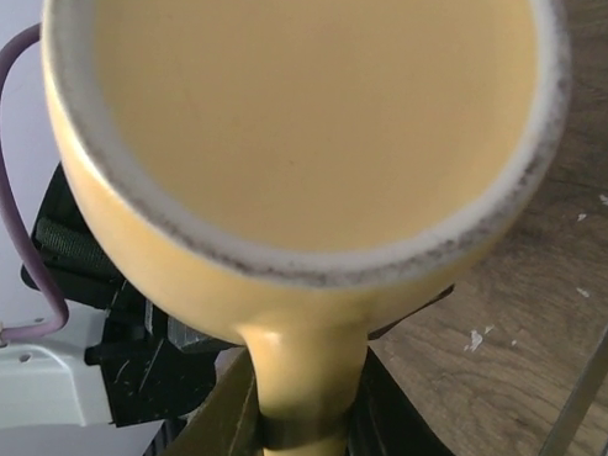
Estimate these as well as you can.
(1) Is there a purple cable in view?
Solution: Yes, on the left side.
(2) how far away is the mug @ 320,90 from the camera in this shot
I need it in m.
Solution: about 0.066 meters
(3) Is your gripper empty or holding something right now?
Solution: It is holding a pale yellow mug by the handle.
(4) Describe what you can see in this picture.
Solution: A pale yellow mug with a worn, unglazed rim on its base is held by its handle between dark gripper fingers, with a black and white robot part, a purple cable and a brown wood-look surface behind it.
